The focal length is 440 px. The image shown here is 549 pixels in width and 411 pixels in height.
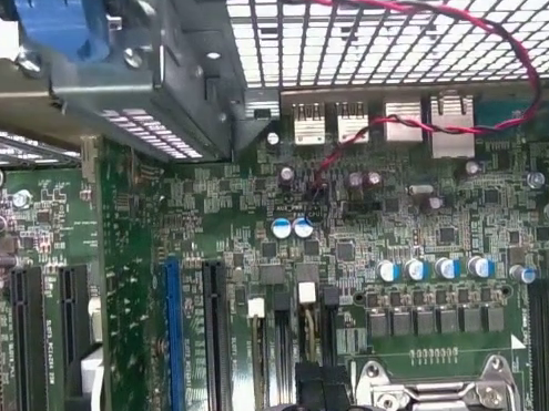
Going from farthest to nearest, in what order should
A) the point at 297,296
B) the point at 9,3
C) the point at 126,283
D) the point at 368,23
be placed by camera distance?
1. the point at 297,296
2. the point at 126,283
3. the point at 368,23
4. the point at 9,3

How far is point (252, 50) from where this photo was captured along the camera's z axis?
12.2 cm

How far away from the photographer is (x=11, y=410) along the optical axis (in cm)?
19.2

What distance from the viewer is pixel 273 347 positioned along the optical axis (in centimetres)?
19.2

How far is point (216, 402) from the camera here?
0.627 feet

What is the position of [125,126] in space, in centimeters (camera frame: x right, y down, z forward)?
(-4.0, -2.1, 12.0)

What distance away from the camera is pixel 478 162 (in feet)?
0.638

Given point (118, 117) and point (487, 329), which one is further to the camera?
point (487, 329)

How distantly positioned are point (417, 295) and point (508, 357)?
0.050 metres

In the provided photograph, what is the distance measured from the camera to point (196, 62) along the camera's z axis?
0.123 metres

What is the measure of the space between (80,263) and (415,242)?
14.9 cm

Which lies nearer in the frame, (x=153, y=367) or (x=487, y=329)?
(x=153, y=367)

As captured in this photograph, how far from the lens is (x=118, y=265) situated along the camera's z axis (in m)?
0.134

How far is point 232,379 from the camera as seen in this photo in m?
0.193

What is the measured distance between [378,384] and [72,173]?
0.540 ft

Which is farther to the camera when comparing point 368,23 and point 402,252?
point 402,252

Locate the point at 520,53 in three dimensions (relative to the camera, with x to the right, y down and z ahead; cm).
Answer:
(5.2, -3.2, 9.1)

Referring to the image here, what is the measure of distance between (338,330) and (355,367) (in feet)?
0.057

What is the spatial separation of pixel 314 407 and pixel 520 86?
137mm

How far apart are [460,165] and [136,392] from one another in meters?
0.159

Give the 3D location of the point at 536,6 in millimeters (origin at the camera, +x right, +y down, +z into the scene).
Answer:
(60, -46, 99)

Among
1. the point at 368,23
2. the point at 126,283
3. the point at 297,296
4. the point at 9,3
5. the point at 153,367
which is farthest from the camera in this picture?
the point at 297,296

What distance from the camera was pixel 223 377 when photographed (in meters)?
0.191
